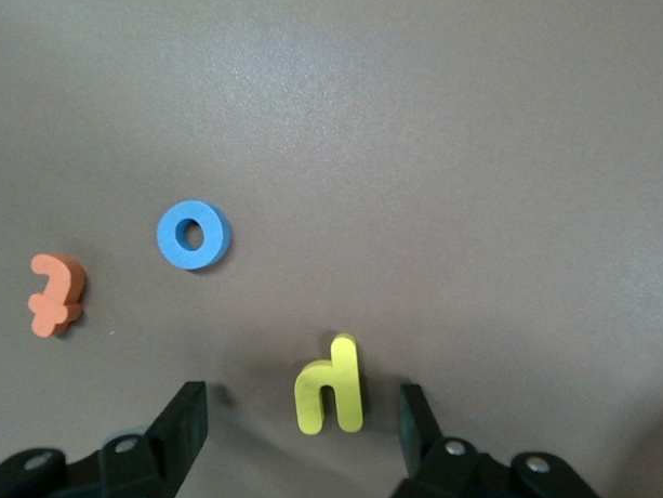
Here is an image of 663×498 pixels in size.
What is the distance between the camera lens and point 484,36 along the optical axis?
14.8cm

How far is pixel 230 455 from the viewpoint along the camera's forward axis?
159 millimetres

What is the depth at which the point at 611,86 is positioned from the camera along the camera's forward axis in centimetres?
14.4

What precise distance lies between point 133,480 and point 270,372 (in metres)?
0.064

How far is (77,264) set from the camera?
0.534 feet

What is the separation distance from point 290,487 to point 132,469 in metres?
0.073

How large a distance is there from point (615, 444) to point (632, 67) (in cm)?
13.1

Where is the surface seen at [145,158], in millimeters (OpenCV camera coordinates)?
(-72, -35, 162)

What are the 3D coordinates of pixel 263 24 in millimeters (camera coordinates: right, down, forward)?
(-26, -84, 157)

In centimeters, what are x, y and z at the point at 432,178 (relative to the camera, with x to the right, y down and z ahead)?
(3.6, -2.6, 15.1)

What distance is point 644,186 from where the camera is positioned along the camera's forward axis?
14.3 centimetres

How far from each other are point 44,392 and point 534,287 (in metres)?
0.193

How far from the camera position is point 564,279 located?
0.146m

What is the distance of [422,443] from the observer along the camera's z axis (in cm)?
11.7

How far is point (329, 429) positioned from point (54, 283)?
4.59 inches

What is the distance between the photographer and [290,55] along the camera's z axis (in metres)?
0.156

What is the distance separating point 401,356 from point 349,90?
0.326 feet

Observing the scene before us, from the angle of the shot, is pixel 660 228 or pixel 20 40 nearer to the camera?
pixel 660 228

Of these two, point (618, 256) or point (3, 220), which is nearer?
point (618, 256)

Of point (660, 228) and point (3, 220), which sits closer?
point (660, 228)

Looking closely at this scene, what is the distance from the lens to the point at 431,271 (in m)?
0.151
